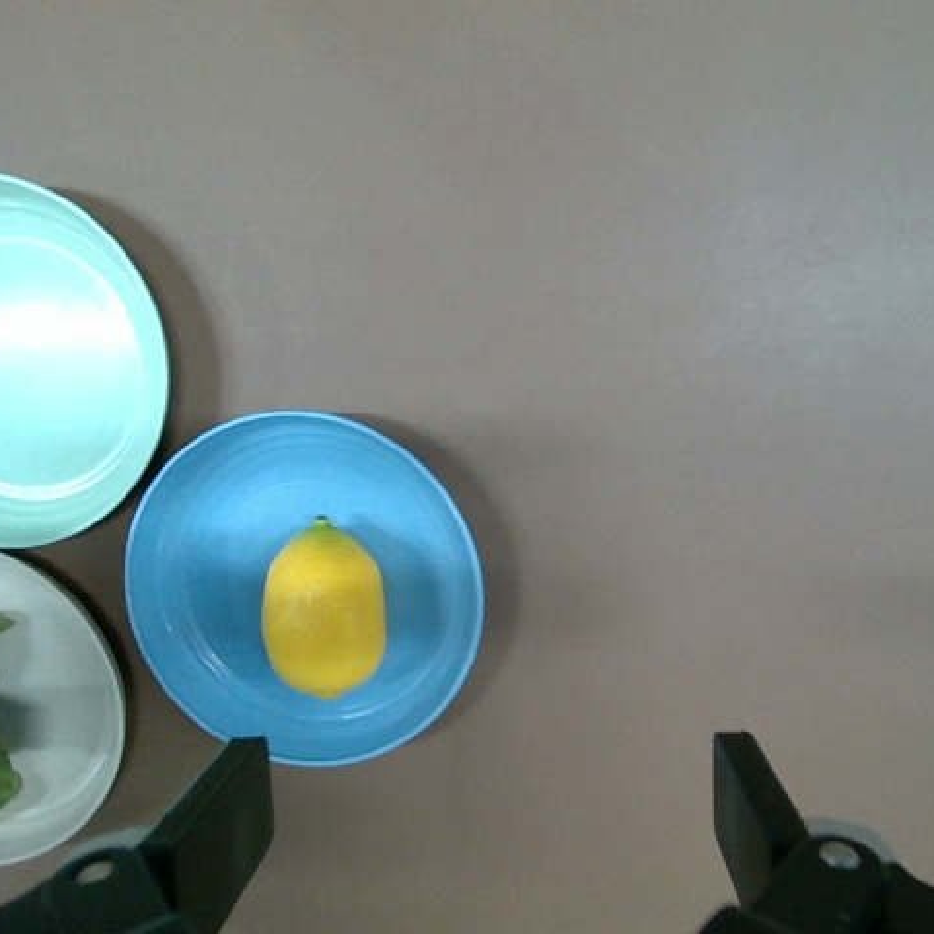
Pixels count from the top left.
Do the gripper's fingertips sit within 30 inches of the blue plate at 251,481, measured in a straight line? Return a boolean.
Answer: true
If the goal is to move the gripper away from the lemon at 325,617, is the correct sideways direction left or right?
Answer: right
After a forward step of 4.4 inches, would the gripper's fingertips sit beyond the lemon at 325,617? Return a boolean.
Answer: false
